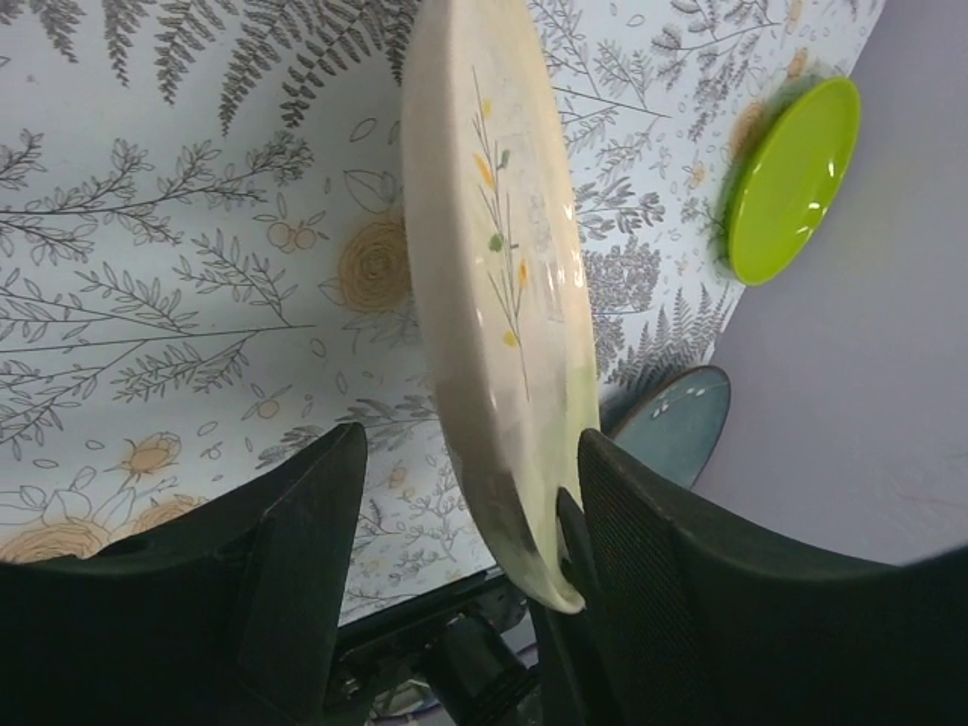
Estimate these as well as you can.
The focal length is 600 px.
**Question:** If I rotate the picture 270 degrees clockwise, is the gripper below or above the orange flower at (79, 537)?
**Answer:** above

**Question:** If this photo were rotated 90 degrees clockwise, would the plate at (791, 180) end up nearer the top or bottom?
**Answer:** bottom

**Question:** If this image were rotated 180 degrees, which side of the gripper would the orange flower at (79, 537) be on, left or right?
**Answer:** right

